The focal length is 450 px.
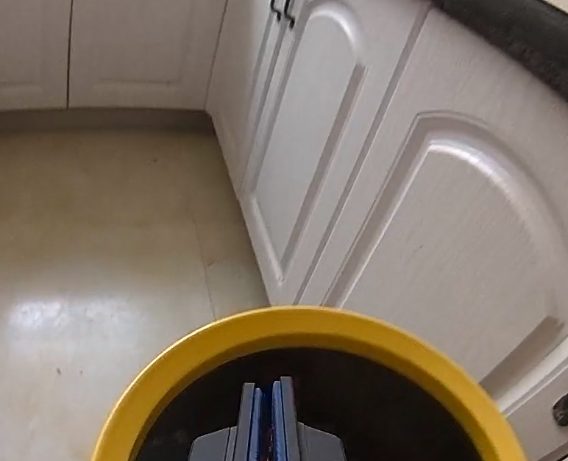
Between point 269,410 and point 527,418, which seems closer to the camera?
point 269,410

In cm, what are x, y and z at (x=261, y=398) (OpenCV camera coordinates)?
(-0.6, 4.3, 11.0)

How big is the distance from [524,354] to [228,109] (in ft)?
3.240

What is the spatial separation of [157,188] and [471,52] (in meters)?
0.958

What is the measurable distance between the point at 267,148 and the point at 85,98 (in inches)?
26.64

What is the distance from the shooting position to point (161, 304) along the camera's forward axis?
904 mm

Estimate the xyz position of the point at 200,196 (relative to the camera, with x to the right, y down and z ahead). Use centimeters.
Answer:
(-22.0, -9.2, 119.4)

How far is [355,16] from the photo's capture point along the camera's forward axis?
1.829 feet

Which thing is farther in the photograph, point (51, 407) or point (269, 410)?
point (51, 407)

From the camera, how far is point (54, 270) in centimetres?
88.7

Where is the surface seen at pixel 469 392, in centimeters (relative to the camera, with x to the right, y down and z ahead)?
(13.0, 10.8, 28.0)

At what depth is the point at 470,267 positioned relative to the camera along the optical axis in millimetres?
372

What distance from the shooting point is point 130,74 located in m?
1.197

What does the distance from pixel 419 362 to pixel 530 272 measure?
11.3 cm

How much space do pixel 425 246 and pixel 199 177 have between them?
913 mm

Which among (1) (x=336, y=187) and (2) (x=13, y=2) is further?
(2) (x=13, y=2)

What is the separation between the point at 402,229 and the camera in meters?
0.470

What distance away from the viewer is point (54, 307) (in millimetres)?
817

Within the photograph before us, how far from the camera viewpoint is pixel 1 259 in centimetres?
86.3

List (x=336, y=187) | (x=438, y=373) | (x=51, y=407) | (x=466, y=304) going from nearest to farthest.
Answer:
(x=438, y=373), (x=466, y=304), (x=336, y=187), (x=51, y=407)

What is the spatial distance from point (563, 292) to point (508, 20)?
0.205m

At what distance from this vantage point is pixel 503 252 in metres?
0.336

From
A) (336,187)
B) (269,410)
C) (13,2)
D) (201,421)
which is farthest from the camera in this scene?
(13,2)
